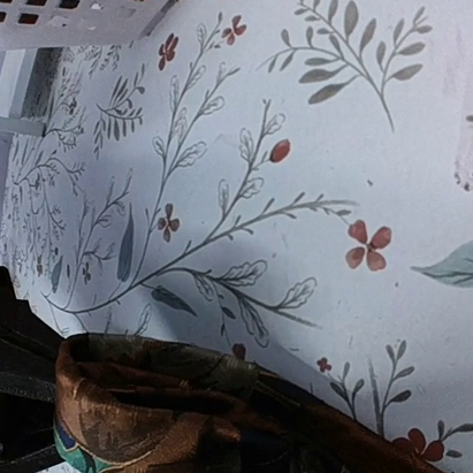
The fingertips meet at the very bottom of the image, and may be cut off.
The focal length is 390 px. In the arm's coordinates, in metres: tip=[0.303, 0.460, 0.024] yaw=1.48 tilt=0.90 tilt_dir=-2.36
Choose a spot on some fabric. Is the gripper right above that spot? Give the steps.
Fabric: pixel (147, 407)
Spot straight below the gripper: (266, 461)
Error right in the picture: about -0.021 m
Error up in the picture: about 0.016 m
Picture right, in the arm's axes = (cos(yaw), sin(yaw)) = (cos(1.48), sin(1.48)) = (0.091, 0.996)
Picture up, in the arm's axes = (-sin(yaw), cos(yaw)) = (-0.996, 0.091)
Move = error right * picture right + error up * picture up = -0.021 * (0.091, 0.996) + 0.016 * (-0.996, 0.091) = (-0.018, -0.019) m
New position = tip + move = (0.303, 0.460) + (-0.018, -0.019) = (0.285, 0.441) m
Distance to move = sqrt((-0.018)^2 + (-0.019)^2) = 0.026 m
Lined up (within 0.02 m)? 0.026 >= 0.02, so no
